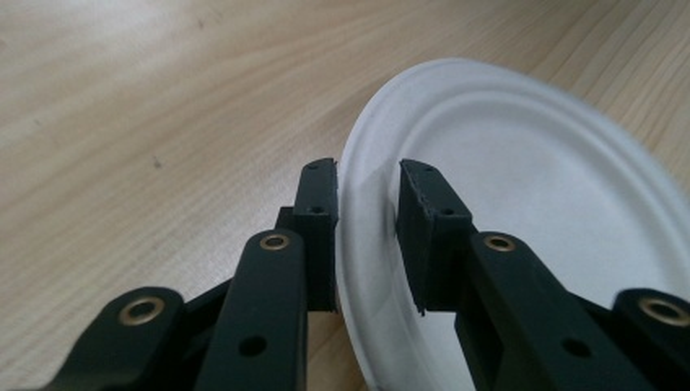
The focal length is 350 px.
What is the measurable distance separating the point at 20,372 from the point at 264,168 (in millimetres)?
99

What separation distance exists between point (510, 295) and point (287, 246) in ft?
0.143

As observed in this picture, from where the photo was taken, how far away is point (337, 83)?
0.171 metres

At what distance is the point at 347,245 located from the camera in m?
0.106

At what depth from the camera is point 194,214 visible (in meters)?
0.134

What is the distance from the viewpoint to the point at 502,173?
16.2cm

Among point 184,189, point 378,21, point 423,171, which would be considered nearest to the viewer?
point 423,171

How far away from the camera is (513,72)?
0.179m

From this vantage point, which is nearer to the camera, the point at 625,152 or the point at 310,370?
the point at 310,370

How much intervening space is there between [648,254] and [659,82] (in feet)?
0.393

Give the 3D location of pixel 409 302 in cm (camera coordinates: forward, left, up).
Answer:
(11.2, -2.0, -3.4)

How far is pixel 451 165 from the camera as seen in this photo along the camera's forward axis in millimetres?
157

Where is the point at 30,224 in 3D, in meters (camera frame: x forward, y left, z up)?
(0.124, 0.111, -0.010)

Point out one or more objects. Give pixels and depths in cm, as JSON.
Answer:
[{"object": "plate", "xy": [528, 202], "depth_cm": 15.9}]

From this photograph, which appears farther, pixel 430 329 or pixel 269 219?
pixel 269 219

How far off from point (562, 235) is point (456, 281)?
9.8 centimetres

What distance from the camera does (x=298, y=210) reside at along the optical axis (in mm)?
84

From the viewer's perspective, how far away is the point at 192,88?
157 mm
